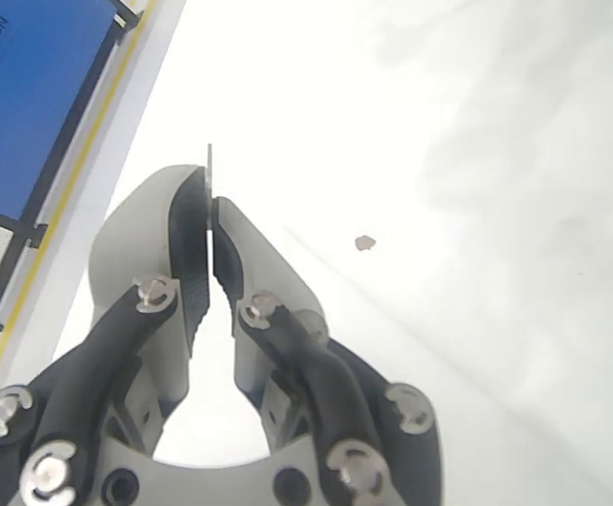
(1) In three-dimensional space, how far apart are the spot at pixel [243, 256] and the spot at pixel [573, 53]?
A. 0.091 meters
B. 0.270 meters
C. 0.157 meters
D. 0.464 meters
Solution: B.
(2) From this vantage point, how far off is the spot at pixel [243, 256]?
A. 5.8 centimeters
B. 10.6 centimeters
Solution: B.
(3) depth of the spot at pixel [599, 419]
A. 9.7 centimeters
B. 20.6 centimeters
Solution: B.
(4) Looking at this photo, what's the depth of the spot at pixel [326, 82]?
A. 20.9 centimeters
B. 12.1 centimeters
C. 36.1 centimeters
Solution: C.
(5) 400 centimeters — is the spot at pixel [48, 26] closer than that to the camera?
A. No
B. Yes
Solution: B.
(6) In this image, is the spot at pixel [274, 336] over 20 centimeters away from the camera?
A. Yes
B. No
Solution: B.
